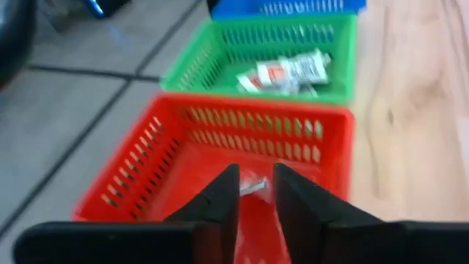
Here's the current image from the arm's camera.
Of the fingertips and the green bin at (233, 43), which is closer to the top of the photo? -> the green bin at (233, 43)
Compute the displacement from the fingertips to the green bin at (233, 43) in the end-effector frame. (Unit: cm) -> left: 1.4 cm, up: 6.0 cm, forward: 19.0 cm
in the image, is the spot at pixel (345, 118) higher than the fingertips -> yes
